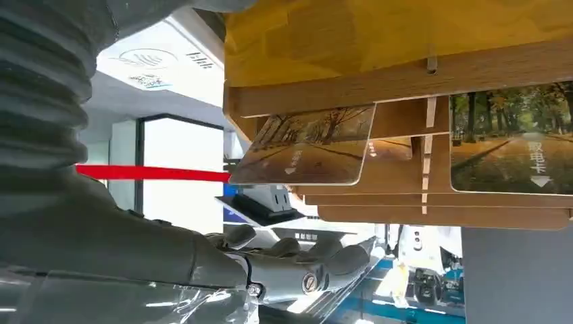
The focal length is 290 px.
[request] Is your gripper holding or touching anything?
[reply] Nothing that can be clearly seen.
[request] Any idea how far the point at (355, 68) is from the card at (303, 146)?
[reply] They're about 4.6 centimeters apart.
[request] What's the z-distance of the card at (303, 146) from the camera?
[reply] I'd estimate 12.3 centimeters.
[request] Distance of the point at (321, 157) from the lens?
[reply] Roughly 11.4 centimeters.
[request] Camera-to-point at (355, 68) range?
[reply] The camera is 13.5 centimeters from the point at (355, 68).
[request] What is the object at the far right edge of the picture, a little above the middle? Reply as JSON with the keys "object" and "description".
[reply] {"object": "card", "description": "a flat panel with rounded corners, printed with an autumn tree scene and white markings"}
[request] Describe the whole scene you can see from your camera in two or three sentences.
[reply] A brown slatted, wood-like structure fills the upper right, with flat panels showing autumn tree scenes against it. Dark grey mechanical parts, including jointed fingers, run along the left and bottom. Behind them is a bright indoor space with a red strip, a pale grey wall and some blue-tinted equipment.
